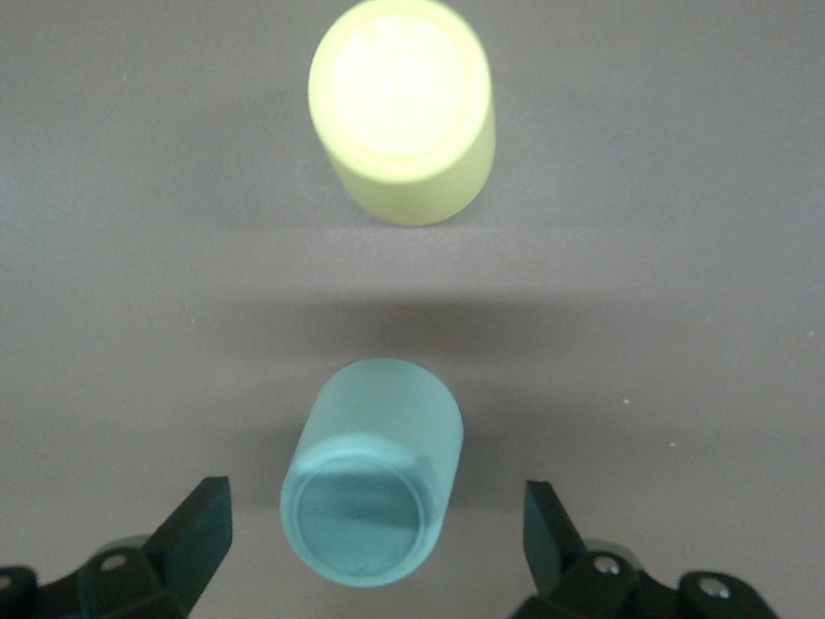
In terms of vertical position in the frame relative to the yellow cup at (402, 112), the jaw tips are further down.
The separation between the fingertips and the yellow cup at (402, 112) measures 4.8 inches.
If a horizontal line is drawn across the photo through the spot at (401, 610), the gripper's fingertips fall above it.
